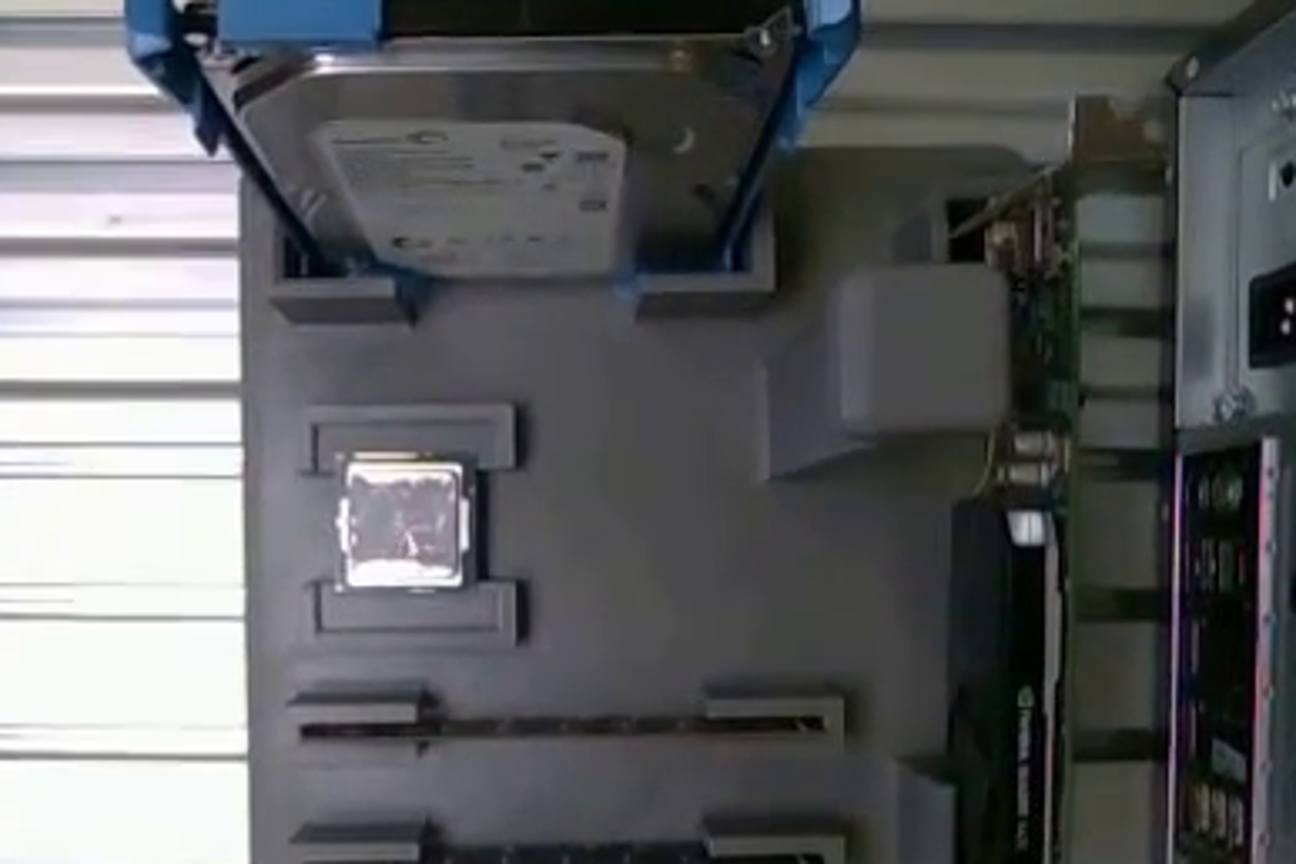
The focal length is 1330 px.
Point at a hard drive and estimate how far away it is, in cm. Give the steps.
Position in the image: (477, 115)
Edge pixels: (185, 103), (812, 103)
Size in the image = 812 - 185 = 627 px
Actual size ~ 11.1 cm
Depth = focal length * actual size / size in the image = 1330 * 11.1 / 627 = 23.5 cm
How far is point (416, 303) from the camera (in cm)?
35.8
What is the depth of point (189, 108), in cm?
23.3
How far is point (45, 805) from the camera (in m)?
0.37
